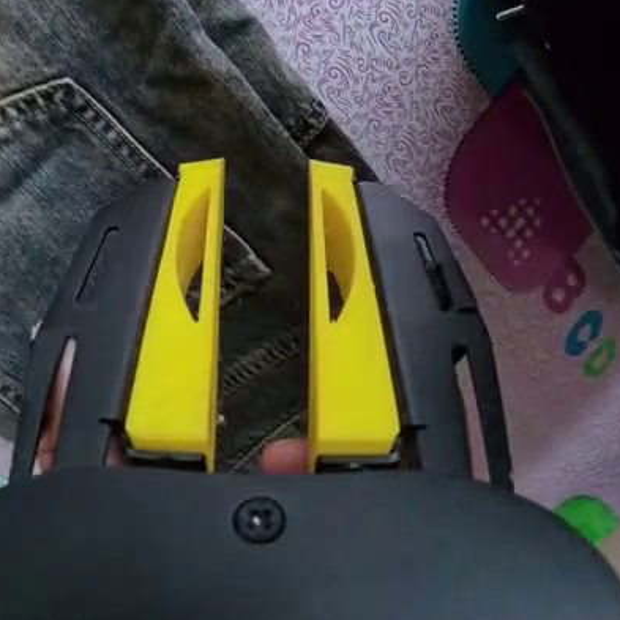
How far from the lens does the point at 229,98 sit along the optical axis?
0.155m

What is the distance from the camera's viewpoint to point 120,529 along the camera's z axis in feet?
0.165

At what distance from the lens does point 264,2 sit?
158mm

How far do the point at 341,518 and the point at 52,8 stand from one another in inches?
7.47

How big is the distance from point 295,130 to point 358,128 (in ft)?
0.134

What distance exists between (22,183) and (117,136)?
4.7 centimetres

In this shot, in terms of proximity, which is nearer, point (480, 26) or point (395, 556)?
point (395, 556)

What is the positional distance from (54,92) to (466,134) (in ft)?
0.651

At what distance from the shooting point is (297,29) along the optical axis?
16.8 cm

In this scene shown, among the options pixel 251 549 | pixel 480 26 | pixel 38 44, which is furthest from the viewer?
pixel 480 26

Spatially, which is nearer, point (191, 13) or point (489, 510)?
point (489, 510)

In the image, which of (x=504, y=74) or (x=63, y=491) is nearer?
(x=63, y=491)

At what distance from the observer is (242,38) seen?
0.496 ft

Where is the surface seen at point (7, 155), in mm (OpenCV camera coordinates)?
(-126, -57, 149)

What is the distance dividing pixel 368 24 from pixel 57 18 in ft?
0.455

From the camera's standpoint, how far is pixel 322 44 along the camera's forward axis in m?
0.174

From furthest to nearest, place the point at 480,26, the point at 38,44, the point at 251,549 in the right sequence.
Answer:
the point at 480,26 → the point at 38,44 → the point at 251,549

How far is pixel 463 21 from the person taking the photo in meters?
0.180

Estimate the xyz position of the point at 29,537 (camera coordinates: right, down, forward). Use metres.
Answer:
(-0.033, 0.031, 0.047)

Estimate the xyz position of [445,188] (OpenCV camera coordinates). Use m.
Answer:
(0.073, -0.060, 0.224)

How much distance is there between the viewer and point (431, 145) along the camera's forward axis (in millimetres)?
210

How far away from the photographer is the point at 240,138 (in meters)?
0.164

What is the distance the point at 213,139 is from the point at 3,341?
0.460 feet
